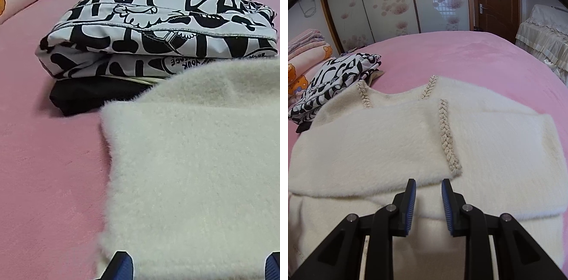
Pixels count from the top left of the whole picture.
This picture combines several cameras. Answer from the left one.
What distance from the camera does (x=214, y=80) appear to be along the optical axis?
0.26 m

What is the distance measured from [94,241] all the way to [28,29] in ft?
2.04

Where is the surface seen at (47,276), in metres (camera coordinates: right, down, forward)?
(-0.076, 0.098, 0.172)

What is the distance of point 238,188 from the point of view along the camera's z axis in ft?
0.63

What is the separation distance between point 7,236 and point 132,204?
0.12 metres

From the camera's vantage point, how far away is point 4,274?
17.4 cm

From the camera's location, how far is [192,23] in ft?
0.88

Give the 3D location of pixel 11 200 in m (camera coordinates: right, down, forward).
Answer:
(-0.128, 0.051, 0.229)

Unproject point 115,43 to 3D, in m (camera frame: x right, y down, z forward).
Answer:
(-0.030, -0.104, 0.269)

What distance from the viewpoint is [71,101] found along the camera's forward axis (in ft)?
1.00

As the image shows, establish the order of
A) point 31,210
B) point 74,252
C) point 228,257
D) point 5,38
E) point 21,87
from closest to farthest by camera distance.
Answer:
point 228,257
point 74,252
point 31,210
point 21,87
point 5,38

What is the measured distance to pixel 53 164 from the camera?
10.09 inches

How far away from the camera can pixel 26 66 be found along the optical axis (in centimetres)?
43.5

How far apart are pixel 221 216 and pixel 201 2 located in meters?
0.33

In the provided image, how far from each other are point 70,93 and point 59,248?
18.1 cm

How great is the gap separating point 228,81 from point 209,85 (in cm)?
2.1

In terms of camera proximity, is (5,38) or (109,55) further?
(5,38)

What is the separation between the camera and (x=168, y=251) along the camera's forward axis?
0.16 metres

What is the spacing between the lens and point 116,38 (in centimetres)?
26.7

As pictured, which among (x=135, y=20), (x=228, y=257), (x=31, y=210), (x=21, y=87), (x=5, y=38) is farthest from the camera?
(x=5, y=38)

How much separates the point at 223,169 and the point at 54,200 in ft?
0.49

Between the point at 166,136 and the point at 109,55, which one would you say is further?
the point at 109,55

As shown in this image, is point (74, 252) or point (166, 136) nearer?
point (74, 252)
